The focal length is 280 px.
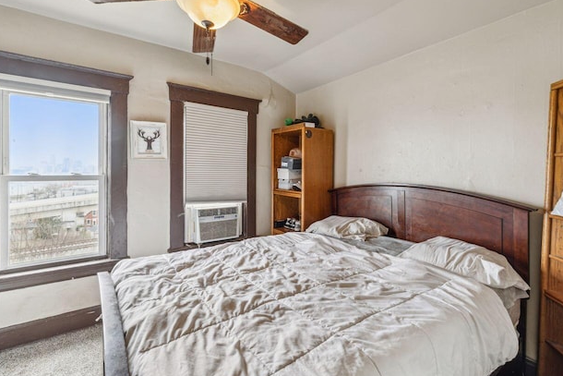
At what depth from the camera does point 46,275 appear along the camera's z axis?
7.64 feet

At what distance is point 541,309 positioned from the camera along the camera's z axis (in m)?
1.70

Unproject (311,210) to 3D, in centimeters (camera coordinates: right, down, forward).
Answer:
(34, 25, 316)

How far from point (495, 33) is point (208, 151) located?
107 inches

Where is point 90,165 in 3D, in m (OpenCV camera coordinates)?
(-1.75, -0.20, 2.58)

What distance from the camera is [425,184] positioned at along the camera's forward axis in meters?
2.47

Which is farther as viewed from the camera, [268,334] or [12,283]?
[12,283]

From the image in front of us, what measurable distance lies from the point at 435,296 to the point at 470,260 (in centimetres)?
51

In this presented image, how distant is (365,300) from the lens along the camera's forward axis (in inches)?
52.1

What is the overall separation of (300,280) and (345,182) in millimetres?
1889

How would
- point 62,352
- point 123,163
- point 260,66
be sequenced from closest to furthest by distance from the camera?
point 62,352 < point 123,163 < point 260,66

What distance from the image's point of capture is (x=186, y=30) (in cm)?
250

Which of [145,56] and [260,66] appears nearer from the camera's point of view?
[145,56]

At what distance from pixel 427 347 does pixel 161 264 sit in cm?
152

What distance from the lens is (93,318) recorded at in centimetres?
250

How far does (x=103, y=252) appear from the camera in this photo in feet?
8.69

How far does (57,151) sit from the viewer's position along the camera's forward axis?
2.44m

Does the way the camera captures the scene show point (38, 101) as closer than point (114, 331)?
No

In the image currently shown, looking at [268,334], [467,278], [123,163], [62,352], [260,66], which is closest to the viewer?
[268,334]

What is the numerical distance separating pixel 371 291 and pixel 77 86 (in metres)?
2.78

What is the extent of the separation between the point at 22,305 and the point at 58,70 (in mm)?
1912

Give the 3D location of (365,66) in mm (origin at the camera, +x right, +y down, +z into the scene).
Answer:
(886, -1269, 2905)

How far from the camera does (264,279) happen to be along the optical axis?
1.58 metres
